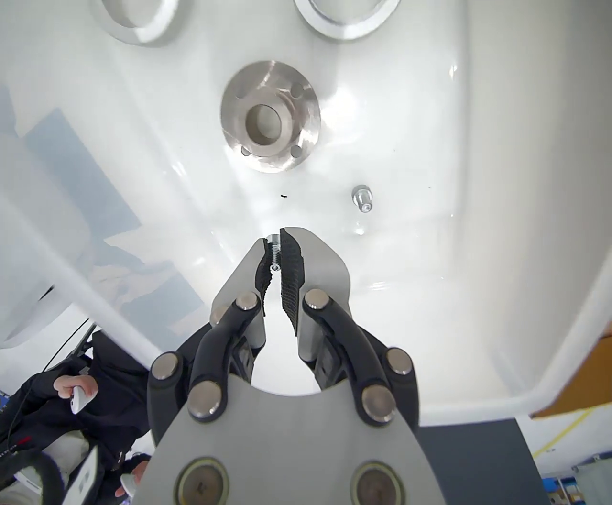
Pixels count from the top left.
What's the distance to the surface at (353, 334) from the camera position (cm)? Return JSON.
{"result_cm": 7.5}

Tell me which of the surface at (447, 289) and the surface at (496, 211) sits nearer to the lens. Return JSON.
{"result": "surface at (496, 211)"}

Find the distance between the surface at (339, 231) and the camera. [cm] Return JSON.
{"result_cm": 17.1}

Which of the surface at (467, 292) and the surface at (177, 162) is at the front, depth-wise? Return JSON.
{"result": "surface at (177, 162)"}

